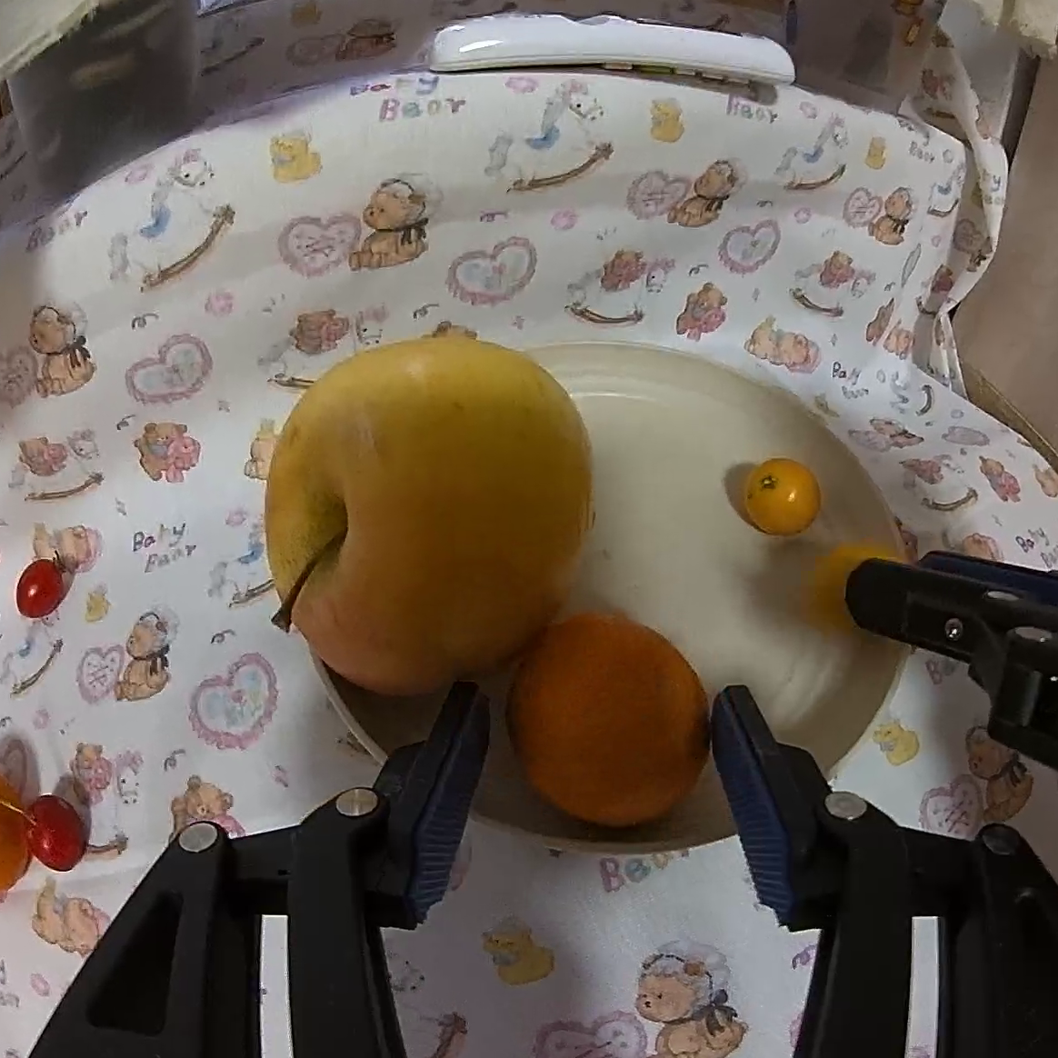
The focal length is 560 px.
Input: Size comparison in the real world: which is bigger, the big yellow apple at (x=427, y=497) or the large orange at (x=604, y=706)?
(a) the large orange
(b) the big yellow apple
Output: b
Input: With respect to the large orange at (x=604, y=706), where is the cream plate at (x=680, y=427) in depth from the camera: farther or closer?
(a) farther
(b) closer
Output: a
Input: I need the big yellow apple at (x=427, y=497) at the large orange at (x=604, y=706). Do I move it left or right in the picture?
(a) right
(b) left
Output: a
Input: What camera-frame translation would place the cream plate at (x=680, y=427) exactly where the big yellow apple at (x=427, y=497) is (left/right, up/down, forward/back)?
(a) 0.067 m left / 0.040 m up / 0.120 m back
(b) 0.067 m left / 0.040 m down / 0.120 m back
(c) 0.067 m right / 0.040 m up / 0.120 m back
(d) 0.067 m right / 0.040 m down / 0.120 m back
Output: b
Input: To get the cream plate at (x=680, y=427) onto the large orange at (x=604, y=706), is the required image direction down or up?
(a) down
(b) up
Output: a
